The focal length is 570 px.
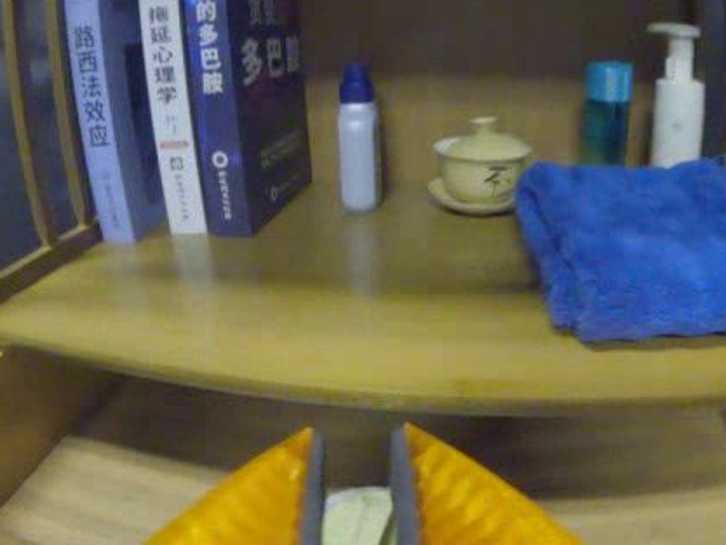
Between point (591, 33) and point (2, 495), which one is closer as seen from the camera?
point (2, 495)

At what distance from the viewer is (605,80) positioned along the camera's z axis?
408mm

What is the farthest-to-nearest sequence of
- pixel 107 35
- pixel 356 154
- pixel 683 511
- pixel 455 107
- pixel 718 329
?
pixel 455 107
pixel 356 154
pixel 107 35
pixel 683 511
pixel 718 329

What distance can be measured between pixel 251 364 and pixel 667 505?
0.264 metres

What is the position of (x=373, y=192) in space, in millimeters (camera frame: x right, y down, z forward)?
(9, -78, 483)

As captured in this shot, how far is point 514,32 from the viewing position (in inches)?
18.79

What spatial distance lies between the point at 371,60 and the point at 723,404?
1.491 feet

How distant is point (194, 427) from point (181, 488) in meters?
0.065

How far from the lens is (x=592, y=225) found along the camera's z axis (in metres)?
0.292

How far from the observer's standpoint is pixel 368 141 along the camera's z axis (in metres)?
0.457

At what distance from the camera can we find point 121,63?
15.36 inches

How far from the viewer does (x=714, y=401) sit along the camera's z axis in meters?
0.231

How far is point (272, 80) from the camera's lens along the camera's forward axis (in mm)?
457

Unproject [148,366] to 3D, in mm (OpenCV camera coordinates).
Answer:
(-111, 58, 281)

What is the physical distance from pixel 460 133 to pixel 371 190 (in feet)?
0.422

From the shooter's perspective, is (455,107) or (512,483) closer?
(512,483)

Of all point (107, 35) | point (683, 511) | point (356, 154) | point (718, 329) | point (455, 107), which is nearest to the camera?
point (718, 329)

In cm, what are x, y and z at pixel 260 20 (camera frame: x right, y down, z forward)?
(-8.4, -23.4, 41.6)

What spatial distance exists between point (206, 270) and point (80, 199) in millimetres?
140

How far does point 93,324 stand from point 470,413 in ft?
0.732

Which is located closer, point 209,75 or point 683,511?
point 683,511

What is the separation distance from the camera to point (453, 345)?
0.288 metres

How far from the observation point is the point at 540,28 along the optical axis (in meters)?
0.471
